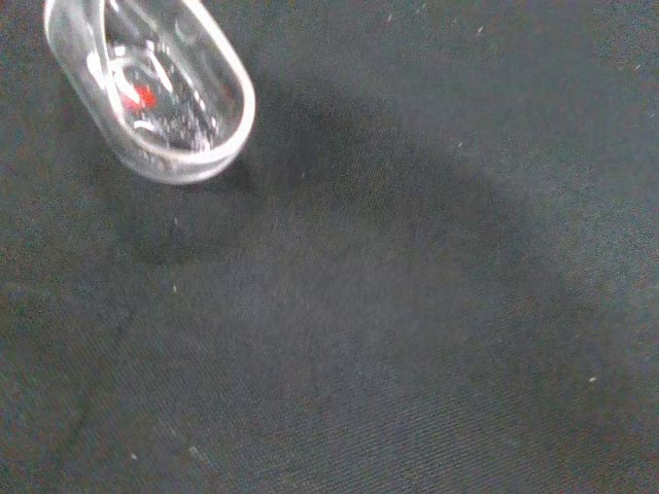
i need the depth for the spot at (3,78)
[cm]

15.6 cm

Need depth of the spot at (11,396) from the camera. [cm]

12.1 cm

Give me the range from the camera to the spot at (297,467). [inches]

5.1 in

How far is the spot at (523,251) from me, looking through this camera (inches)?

7.0 in

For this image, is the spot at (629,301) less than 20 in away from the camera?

yes

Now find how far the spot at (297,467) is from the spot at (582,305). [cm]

9.3 cm

